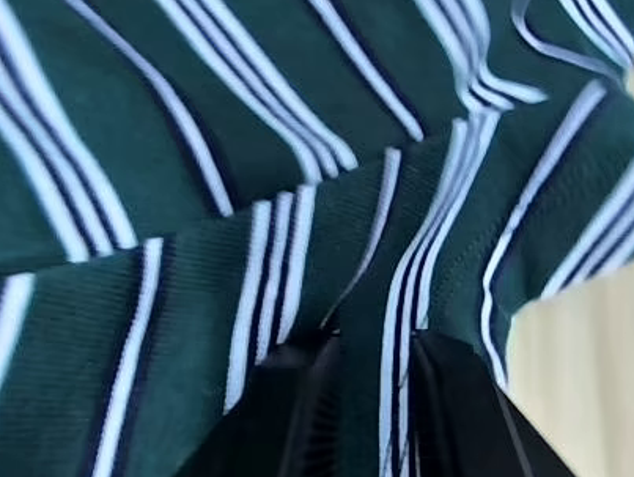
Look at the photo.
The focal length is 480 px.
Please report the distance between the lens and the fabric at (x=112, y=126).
10.2 centimeters
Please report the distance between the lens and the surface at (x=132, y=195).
9.8 centimeters
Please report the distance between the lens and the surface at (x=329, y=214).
10.4 centimeters
